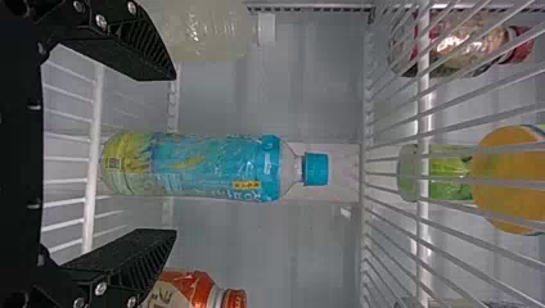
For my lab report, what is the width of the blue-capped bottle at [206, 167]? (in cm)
From the image, the width of the blue-capped bottle at [206, 167] is estimated at 5.4 centimetres.
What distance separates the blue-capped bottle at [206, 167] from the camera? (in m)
Seen from the camera, the blue-capped bottle at [206, 167] lies at a depth of 0.239 metres.
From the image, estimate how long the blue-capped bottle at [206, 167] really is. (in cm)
In real life, the blue-capped bottle at [206, 167] is about 20.2 centimetres long.
